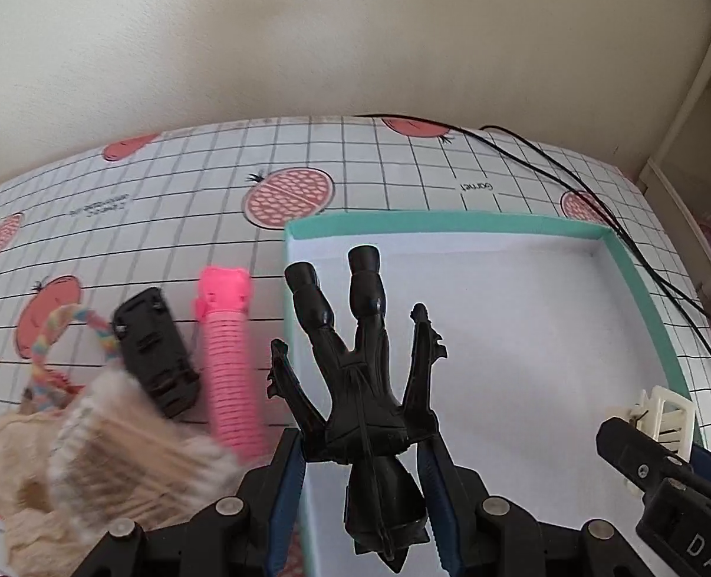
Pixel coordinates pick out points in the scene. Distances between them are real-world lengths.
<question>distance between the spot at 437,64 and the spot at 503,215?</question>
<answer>Going straight from the spot at 437,64 to the spot at 503,215 covers 9.2 inches.</answer>
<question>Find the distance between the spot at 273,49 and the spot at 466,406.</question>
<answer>The 3D distance between the spot at 273,49 and the spot at 466,406 comes to 14.7 inches.</answer>
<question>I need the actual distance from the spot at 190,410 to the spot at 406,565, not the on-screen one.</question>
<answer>Going straight from the spot at 190,410 to the spot at 406,565 covers 4.9 inches.</answer>
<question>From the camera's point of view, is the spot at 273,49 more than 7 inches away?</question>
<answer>yes</answer>
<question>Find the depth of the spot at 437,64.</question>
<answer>Looking through the camera, the spot at 437,64 is about 13.0 inches away.</answer>
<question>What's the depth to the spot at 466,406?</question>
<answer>The camera is separated from the spot at 466,406 by 6.5 inches.</answer>
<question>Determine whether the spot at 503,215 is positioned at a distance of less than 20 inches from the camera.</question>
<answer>yes</answer>
